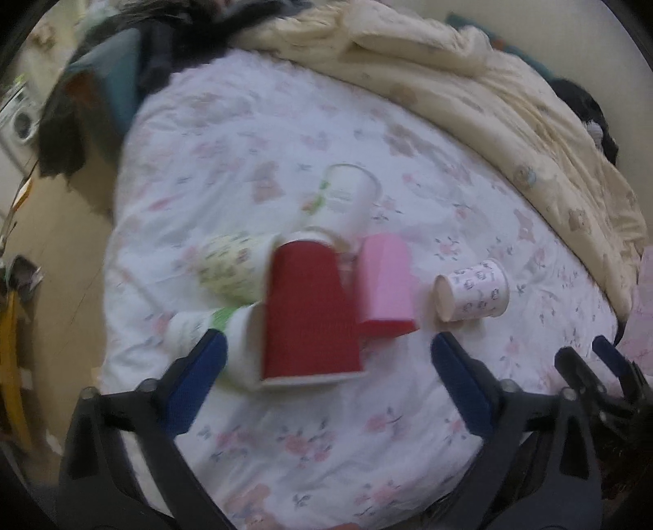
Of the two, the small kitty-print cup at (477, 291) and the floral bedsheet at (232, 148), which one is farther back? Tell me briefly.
The floral bedsheet, I'd say.

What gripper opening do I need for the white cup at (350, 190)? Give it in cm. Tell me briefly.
Around 6.0 cm across.

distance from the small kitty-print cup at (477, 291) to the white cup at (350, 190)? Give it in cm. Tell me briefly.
Just about 16.7 cm.

